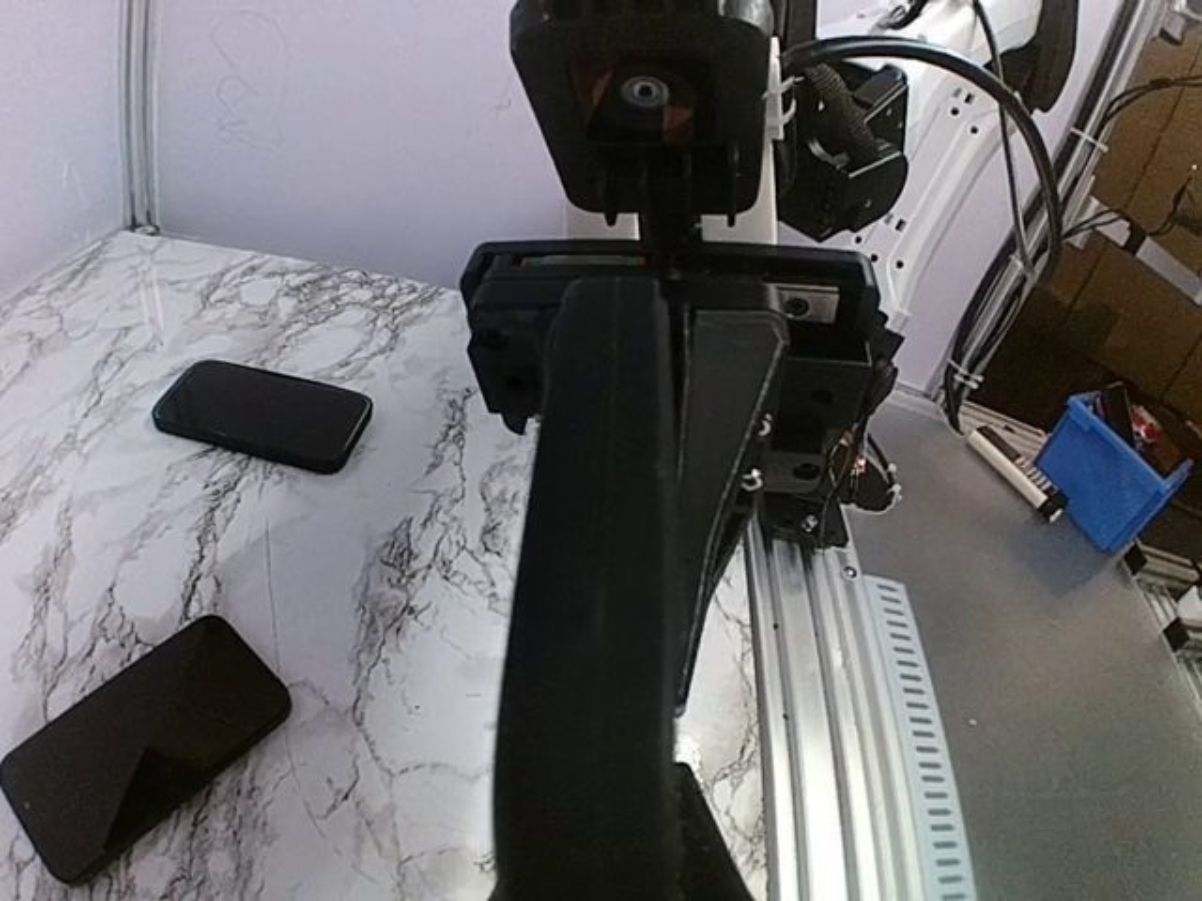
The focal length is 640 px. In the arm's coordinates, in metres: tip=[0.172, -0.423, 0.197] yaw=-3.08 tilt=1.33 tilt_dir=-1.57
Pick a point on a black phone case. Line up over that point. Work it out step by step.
Black phone case: at (314, 464)
Going straight down, the gripper lands: below the image
Gap right in the image: about -0.149 m
Gap up in the image: about 0.247 m
Image right, in the arm's axes = (cos(yaw), sin(yaw)) = (cos(-3.08), sin(-3.08)) = (-0.998, -0.062)
Image up, in the arm's axes = (-sin(yaw), cos(yaw)) = (0.062, -0.998)
Move = gap right * image right + gap up * image up = -0.149 * (-0.998, -0.062) + 0.247 * (0.062, -0.998) = (0.164, -0.237) m
Target = tip + move = (0.172, -0.423) + (0.164, -0.237) = (0.336, -0.660) m
Length of the move = sqrt(0.164^2 + (-0.237)^2) = 0.288 m
Lined up already (within 0.02 m)? 0.288 >= 0.02, so no
